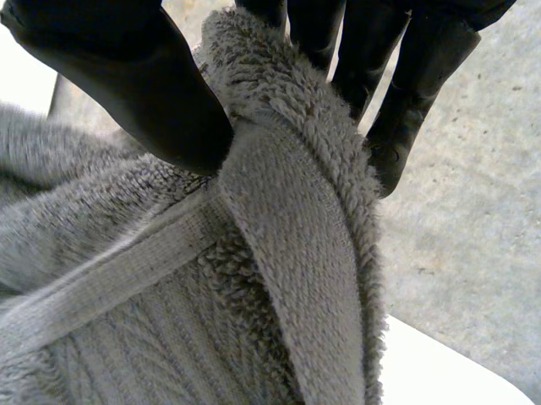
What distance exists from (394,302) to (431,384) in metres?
0.170

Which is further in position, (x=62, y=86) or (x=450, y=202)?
(x=62, y=86)

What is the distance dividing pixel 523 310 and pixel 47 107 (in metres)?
1.146

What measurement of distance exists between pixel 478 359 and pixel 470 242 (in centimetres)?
21.2

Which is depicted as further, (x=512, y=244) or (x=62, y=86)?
(x=62, y=86)

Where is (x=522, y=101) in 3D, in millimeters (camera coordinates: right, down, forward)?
(407, -157, 526)

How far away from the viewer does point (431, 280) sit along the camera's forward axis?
602mm

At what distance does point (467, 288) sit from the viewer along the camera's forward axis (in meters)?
0.583

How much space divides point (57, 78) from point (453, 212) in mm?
983

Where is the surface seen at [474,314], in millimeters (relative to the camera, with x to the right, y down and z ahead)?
(366, 203, 583)

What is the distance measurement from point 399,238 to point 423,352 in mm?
195

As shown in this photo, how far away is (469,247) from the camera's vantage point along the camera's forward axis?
1.885 ft

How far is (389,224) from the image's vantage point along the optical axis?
2.029ft

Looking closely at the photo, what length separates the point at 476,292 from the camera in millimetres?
578

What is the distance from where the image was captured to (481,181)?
0.557 metres

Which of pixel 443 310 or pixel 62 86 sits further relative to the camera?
pixel 62 86

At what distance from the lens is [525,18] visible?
0.515 meters

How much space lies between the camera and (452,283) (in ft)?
1.936

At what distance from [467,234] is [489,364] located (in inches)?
9.22

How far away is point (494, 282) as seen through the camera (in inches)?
22.31

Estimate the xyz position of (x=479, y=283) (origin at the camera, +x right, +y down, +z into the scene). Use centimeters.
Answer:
(37.0, 14.7, 57.5)
